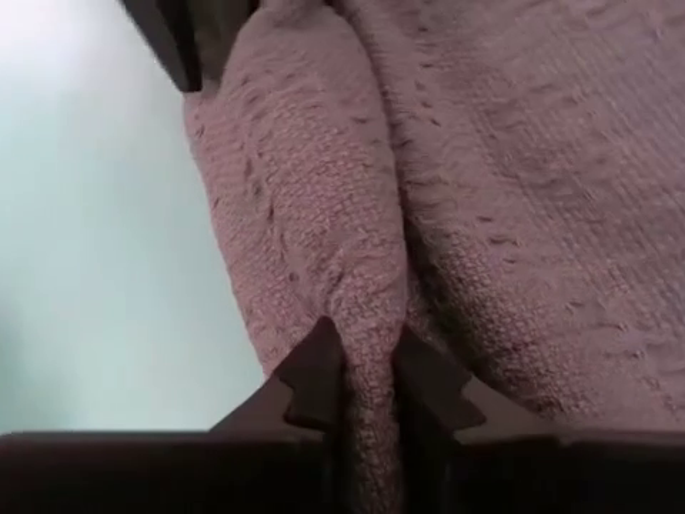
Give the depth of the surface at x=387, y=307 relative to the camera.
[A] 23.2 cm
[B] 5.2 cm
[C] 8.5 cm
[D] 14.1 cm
[C]
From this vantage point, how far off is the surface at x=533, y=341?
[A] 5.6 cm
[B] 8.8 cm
[B]
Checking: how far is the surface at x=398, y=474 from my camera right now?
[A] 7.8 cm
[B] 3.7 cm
[A]
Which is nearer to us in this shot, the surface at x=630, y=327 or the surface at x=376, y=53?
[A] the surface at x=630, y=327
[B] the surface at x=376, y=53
[A]
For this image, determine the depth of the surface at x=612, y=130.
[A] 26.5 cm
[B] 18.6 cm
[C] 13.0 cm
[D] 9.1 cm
[D]
